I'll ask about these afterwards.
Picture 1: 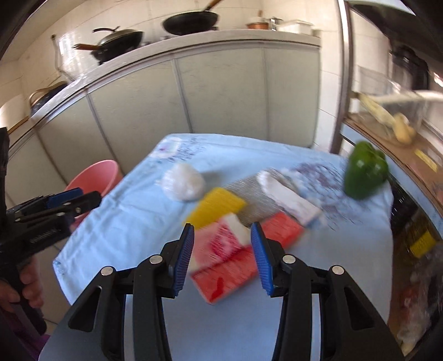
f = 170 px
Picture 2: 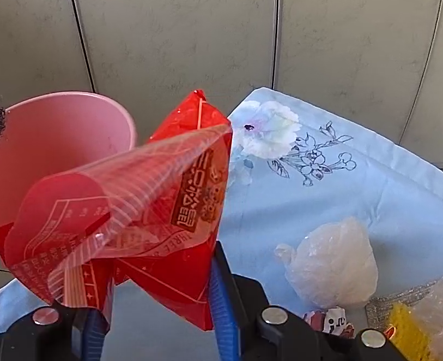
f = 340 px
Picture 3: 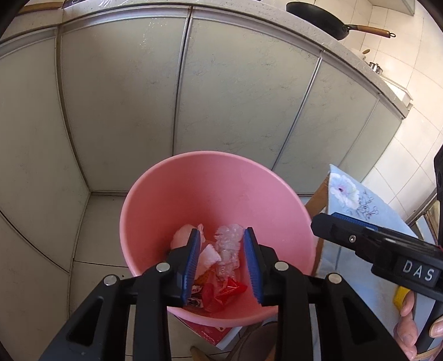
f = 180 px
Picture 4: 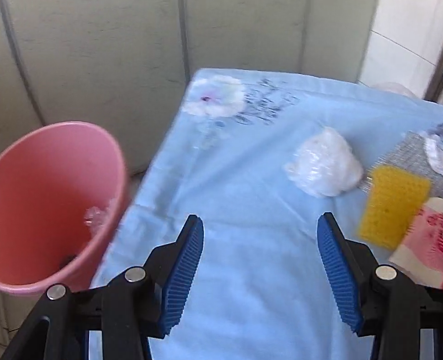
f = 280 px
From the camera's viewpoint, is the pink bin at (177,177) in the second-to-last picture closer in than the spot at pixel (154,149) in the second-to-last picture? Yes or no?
yes
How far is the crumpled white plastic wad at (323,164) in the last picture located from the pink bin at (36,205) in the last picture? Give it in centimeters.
38.5
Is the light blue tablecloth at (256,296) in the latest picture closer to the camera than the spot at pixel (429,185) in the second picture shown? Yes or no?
yes
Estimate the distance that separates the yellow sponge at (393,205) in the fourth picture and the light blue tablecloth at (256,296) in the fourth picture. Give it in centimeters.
14.1
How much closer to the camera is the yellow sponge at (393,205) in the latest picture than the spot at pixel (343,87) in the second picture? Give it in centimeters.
50.8
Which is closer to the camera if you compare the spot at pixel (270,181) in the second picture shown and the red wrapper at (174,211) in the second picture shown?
red wrapper at (174,211) in the second picture shown
